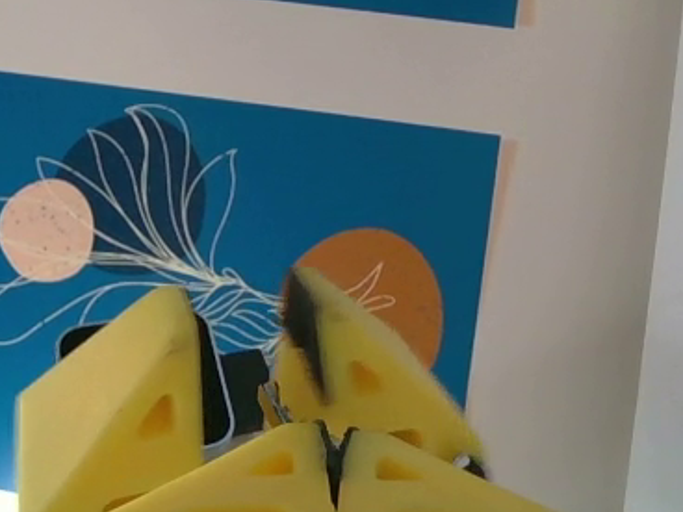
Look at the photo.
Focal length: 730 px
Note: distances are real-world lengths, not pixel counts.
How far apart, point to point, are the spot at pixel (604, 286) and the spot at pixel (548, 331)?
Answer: 2.6 in.
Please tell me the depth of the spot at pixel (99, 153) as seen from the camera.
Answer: 28.7 in.
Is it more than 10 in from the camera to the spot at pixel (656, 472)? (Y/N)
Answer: Y.
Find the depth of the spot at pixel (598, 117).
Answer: 27.4 in.
